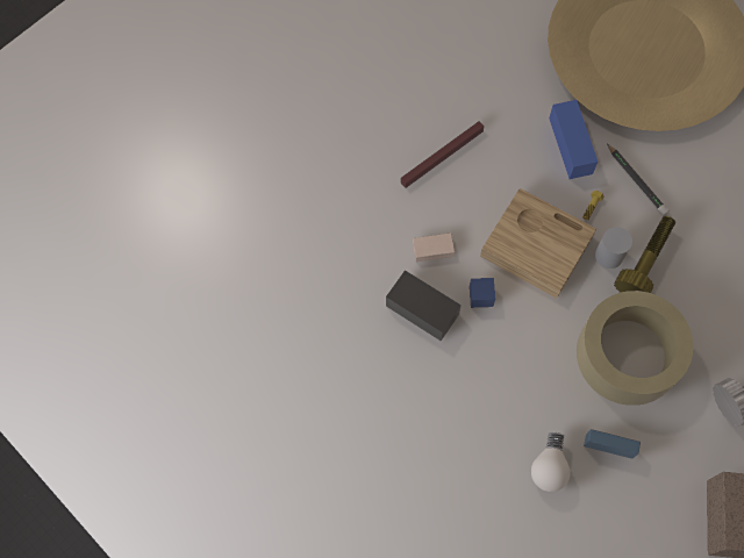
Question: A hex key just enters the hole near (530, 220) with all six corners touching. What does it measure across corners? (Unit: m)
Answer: About 0.028 meters.

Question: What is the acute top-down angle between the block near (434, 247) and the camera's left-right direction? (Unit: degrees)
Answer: About 8°.

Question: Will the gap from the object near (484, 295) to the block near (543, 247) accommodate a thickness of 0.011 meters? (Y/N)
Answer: Y.

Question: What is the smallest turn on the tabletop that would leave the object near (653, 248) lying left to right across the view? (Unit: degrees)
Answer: About 59°.

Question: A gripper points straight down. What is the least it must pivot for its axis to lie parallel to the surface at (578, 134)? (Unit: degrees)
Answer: About 90°.

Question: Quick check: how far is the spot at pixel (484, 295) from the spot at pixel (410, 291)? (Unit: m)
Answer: About 0.078 meters.

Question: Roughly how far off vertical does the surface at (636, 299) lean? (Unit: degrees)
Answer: About 89°.

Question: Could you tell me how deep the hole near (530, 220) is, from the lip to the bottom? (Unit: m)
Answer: About 0.005 meters.

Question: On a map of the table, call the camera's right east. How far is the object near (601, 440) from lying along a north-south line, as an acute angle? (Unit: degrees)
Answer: About 72°.

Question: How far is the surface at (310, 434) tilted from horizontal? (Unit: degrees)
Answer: About 0°.

